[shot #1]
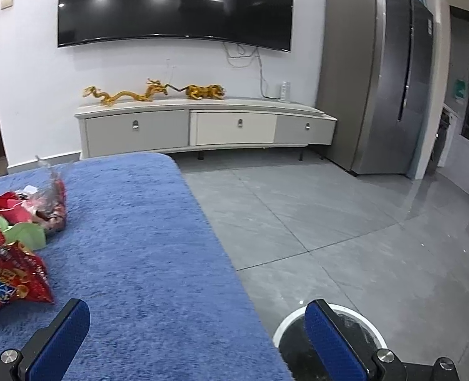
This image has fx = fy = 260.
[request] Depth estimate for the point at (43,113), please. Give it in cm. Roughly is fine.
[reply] 120 cm
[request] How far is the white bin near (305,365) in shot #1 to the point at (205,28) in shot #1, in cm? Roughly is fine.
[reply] 171 cm
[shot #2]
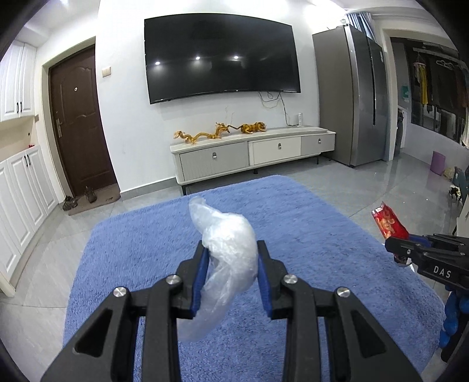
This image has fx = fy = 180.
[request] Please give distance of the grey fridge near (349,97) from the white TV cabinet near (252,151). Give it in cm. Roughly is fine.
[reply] 128 cm
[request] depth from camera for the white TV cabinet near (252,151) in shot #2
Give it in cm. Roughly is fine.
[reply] 151 cm
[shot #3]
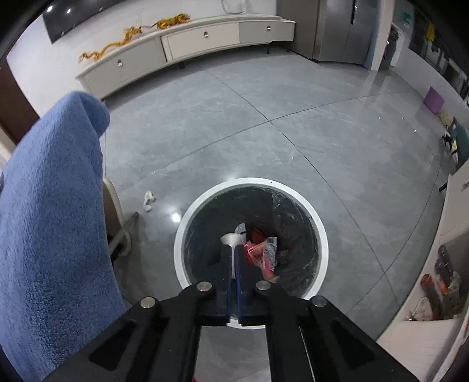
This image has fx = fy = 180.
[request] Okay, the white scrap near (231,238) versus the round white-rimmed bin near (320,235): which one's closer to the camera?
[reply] the round white-rimmed bin
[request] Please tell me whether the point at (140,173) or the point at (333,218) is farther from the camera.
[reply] the point at (140,173)
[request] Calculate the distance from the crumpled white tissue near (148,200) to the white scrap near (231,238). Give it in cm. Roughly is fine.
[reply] 37 cm
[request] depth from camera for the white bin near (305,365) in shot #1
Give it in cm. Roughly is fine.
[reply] 46 cm
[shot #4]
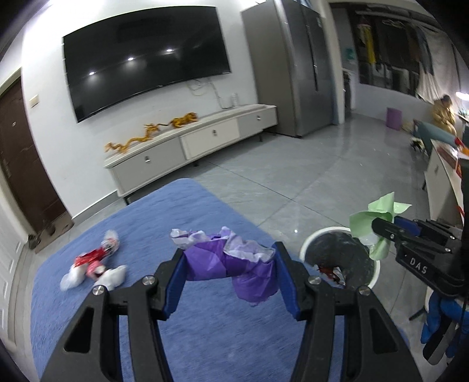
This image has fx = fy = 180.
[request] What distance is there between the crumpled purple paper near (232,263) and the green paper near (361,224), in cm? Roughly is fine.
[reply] 17 cm
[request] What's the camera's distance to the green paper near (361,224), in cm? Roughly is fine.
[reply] 17 cm
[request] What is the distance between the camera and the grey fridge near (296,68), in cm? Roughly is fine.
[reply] 136 cm
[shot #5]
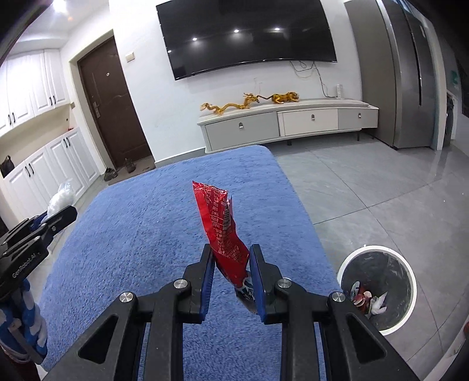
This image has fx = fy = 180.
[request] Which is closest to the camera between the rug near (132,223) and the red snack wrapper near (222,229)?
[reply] the red snack wrapper
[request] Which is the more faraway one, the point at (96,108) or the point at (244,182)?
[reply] the point at (96,108)
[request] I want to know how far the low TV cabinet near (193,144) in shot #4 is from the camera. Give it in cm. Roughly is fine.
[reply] 144 cm
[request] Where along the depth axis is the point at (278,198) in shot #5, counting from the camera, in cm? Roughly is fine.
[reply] 28 cm
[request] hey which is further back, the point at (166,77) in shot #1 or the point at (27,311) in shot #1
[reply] the point at (166,77) in shot #1
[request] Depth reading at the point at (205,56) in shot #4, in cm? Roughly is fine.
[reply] 131 cm
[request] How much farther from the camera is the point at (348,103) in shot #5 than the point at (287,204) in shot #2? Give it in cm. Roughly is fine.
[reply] 81 cm
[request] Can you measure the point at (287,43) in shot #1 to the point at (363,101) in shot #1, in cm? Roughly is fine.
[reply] 67 cm
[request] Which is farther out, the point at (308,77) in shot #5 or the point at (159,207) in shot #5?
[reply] the point at (308,77) in shot #5
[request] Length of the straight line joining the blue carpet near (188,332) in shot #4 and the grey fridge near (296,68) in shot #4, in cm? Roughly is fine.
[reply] 199 cm
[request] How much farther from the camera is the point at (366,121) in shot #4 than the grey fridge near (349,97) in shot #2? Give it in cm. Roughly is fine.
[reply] 86 cm
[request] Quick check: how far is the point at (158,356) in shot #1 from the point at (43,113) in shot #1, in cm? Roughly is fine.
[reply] 165 cm
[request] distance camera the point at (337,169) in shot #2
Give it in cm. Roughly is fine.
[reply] 173 cm
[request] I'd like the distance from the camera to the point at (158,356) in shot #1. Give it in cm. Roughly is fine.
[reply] 14 cm
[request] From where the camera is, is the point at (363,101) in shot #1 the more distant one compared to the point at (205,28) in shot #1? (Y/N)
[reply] Y
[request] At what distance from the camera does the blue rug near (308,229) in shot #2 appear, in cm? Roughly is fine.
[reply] 31 cm
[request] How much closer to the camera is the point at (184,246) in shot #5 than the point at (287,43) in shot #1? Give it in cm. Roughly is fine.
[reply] 139 cm
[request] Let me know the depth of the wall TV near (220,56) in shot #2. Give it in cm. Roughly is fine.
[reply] 121 cm
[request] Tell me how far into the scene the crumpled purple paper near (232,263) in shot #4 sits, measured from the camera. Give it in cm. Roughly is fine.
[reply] 9 cm
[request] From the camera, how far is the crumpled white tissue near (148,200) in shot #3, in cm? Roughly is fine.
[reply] 60 cm
